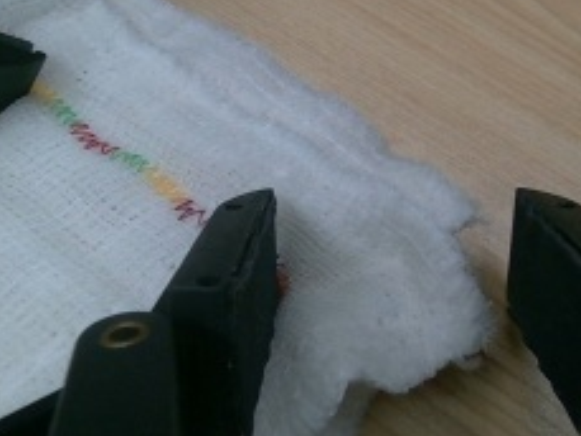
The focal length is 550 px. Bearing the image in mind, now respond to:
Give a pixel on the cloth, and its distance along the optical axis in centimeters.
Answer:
(369, 269), 8.9 centimeters

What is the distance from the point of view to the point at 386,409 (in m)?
0.102

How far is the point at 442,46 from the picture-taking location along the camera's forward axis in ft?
0.433

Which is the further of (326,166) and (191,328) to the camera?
(326,166)

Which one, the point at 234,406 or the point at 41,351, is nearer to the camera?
the point at 234,406

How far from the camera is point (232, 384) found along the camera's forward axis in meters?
0.069

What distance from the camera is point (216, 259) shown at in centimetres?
7.2

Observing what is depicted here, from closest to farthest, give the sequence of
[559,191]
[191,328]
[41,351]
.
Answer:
[191,328], [41,351], [559,191]

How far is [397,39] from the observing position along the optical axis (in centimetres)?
13.4

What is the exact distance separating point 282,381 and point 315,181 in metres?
0.033

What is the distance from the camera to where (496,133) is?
4.77 inches

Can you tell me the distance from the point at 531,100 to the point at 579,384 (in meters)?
0.076

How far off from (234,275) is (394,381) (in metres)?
0.030

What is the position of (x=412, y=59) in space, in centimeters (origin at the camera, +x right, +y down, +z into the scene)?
(3.0, -3.9, 13.1)

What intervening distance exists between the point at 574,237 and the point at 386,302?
0.029 metres

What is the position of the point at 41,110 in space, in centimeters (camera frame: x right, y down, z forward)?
(-4.6, -2.0, 10.7)

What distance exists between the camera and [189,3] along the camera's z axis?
0.146 meters

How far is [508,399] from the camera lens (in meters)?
0.100
